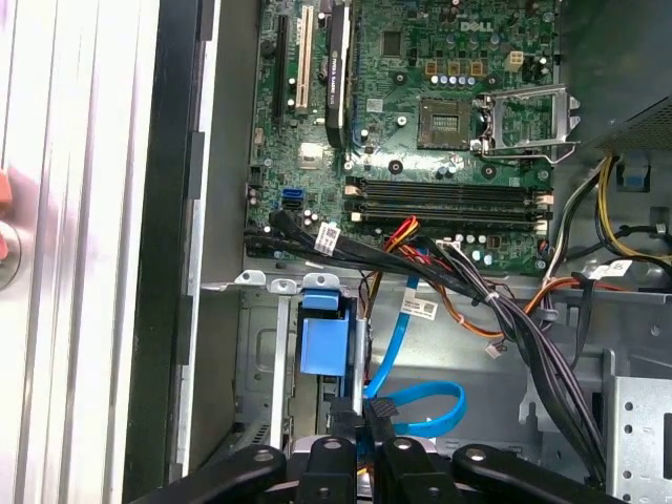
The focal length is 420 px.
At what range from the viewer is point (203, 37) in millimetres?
195

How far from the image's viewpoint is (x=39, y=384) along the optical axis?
1.212 ft

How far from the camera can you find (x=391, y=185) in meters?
0.33

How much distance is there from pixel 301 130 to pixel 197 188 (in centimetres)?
17.3

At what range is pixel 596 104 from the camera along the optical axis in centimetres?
28.4

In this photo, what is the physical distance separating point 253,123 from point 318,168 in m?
0.07

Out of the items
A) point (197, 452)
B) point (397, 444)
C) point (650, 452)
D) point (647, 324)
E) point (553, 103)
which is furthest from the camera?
point (553, 103)

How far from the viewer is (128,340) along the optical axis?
36.7cm

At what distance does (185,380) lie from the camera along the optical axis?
190mm

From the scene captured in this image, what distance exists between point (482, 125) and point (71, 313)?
1.280ft

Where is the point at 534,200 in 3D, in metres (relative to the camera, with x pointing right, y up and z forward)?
(0.155, 0.043, 0.319)

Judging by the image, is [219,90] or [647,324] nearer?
[647,324]

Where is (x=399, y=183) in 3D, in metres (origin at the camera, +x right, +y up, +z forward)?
(0.052, 0.058, 0.331)

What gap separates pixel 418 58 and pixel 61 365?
410 millimetres

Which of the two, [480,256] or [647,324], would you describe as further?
[480,256]

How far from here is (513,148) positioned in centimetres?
32.6

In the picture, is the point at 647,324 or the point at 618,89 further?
the point at 618,89

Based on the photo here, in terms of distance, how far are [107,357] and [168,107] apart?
0.882 feet

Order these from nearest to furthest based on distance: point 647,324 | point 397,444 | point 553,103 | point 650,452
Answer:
point 397,444 → point 650,452 → point 647,324 → point 553,103

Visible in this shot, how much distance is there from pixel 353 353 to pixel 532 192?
0.674 feet

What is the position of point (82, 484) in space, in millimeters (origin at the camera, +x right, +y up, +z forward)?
(-221, -201, 363)

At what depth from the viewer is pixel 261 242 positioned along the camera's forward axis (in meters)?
0.30

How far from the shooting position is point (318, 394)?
0.20m
